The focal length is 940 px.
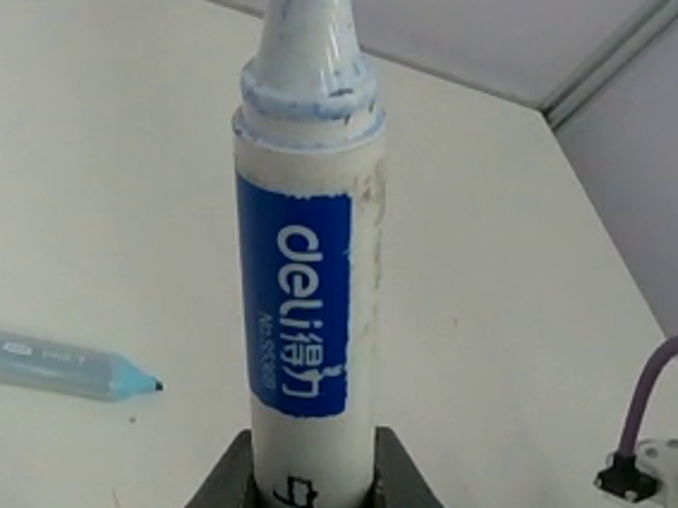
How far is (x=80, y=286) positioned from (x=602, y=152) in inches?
26.79

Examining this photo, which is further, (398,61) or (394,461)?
(398,61)

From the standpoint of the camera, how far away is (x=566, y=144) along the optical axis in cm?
104.3

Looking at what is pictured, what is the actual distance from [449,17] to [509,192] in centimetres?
17.3

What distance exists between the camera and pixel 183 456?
0.450 m

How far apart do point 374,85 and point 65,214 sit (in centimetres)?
43.7

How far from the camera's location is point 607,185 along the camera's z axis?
3.270ft

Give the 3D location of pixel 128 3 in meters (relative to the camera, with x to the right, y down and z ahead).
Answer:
(-0.146, -0.173, 0.663)

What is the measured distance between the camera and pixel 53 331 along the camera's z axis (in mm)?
450

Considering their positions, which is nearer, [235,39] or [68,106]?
[68,106]

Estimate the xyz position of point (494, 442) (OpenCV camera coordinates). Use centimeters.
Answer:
(10.1, 12.3, 60.6)

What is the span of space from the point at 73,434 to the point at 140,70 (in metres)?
0.286

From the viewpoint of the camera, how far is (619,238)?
0.980m

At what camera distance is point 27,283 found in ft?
1.505

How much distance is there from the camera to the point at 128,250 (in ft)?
1.688

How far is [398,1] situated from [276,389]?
774 millimetres

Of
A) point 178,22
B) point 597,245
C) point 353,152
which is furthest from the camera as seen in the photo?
point 597,245

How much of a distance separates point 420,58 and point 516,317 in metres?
0.307

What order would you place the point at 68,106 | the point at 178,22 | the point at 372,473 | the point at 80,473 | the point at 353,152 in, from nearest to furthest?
the point at 353,152, the point at 372,473, the point at 80,473, the point at 68,106, the point at 178,22

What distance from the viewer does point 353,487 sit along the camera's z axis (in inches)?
4.56

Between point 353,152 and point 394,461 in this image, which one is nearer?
point 353,152

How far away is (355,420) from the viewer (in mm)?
111

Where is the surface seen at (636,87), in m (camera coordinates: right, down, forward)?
(0.305, -0.170, 0.986)
